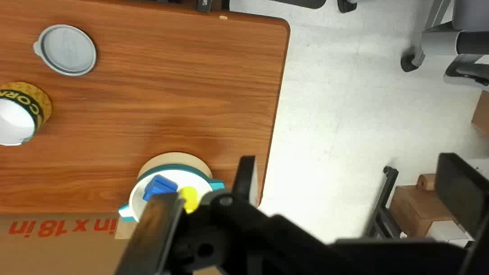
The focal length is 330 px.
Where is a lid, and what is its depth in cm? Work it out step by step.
Location: (65, 48)
Endpoints: (53, 70), (80, 30)
Span in the image = √((80 - 53)² + (70 - 30)²) = 48 px
Actual span ≈ 6.3 cm
Depth = focal length · actual span / span in the image = 330 · 6.3 / 48 = 43.3 cm
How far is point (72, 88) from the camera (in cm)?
44.2
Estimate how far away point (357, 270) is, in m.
0.074
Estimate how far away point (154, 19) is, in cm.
41.7
